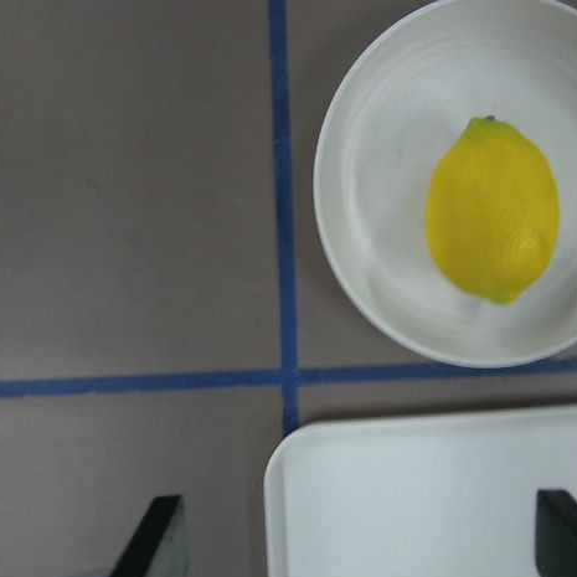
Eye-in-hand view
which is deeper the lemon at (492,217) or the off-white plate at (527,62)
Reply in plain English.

As for the lemon at (492,217) and the off-white plate at (527,62), the farther away is the off-white plate.

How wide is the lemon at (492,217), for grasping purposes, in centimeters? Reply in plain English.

To fit around the lemon at (492,217), the fingers should spread 7.2 cm.

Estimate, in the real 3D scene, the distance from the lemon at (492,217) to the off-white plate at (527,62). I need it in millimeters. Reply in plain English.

The distance separating the lemon at (492,217) and the off-white plate at (527,62) is roughly 112 mm.

